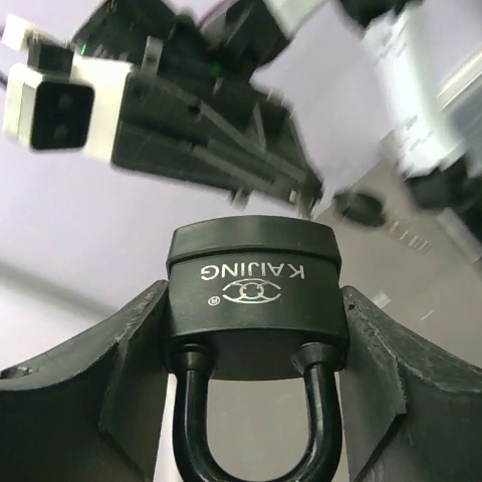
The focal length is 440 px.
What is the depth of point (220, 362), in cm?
12.7
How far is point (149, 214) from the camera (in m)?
0.901
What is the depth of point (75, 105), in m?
0.249
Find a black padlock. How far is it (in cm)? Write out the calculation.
Pixel: (253, 265)
Edge pixels: (169, 298), (341, 298)
Size in the image = 341 − 169 = 172 px
Actual size ≈ 5.1 cm
Depth = focal length × actual size ÷ size in the image = 440 × 5.1 ÷ 172 = 13.0 cm
